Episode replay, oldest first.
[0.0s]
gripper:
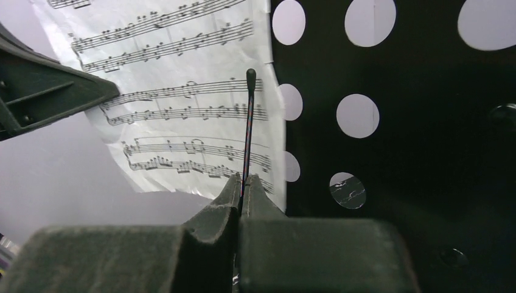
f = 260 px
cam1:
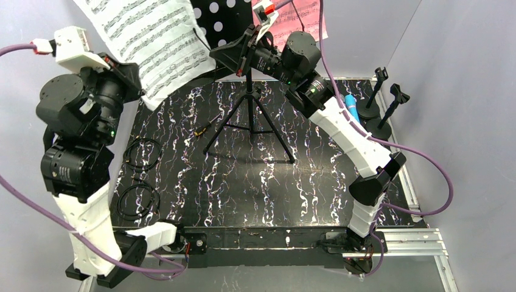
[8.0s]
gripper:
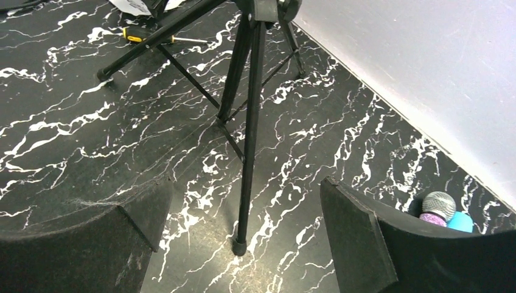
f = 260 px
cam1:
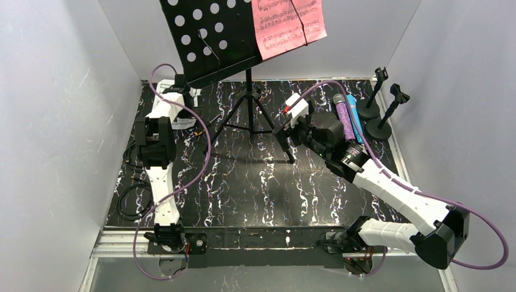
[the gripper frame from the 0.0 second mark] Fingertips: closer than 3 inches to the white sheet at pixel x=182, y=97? no
